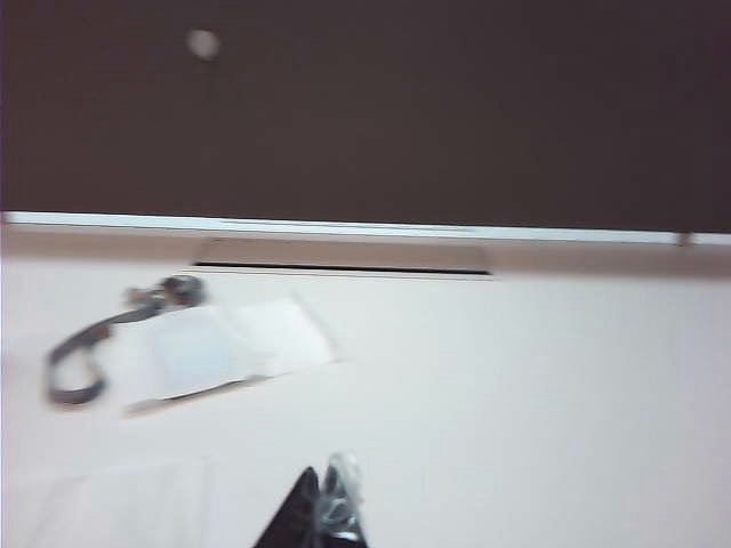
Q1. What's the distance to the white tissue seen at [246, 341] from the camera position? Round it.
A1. 48 cm

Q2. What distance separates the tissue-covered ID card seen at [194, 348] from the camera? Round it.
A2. 46 cm

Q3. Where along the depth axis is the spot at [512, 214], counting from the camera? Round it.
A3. 75 cm

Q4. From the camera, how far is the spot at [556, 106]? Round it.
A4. 68 cm

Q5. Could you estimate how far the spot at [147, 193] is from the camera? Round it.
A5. 73 cm

